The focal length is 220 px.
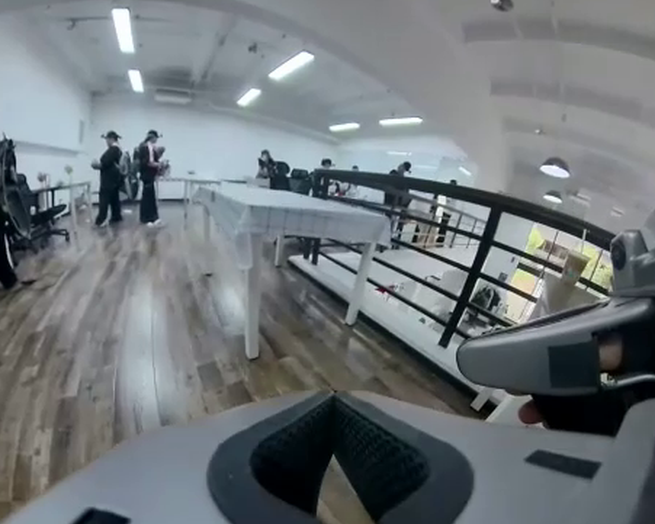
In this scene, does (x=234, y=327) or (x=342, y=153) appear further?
(x=342, y=153)

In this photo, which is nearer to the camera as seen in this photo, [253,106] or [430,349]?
[430,349]

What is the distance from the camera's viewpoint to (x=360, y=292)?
1.390 m

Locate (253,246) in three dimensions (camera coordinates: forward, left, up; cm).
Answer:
(79.5, 27.2, 6.1)

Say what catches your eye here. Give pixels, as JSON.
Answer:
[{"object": "black railing", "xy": [472, 256]}]

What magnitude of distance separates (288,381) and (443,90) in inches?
160.47

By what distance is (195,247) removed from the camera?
2371mm

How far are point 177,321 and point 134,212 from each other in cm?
422.2

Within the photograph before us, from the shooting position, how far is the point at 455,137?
3.321 m

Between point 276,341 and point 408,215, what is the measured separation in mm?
1106

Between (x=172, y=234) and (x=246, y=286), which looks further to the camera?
(x=172, y=234)

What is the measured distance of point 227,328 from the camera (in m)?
1.201

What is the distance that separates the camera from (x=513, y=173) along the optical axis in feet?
18.795

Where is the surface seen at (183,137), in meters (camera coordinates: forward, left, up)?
(4.737, 3.612, 3.236)

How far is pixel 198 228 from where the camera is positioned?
3157mm

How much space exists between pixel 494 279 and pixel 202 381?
1.497 m

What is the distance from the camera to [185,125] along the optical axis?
15.307 feet

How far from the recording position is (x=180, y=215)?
392.9 cm
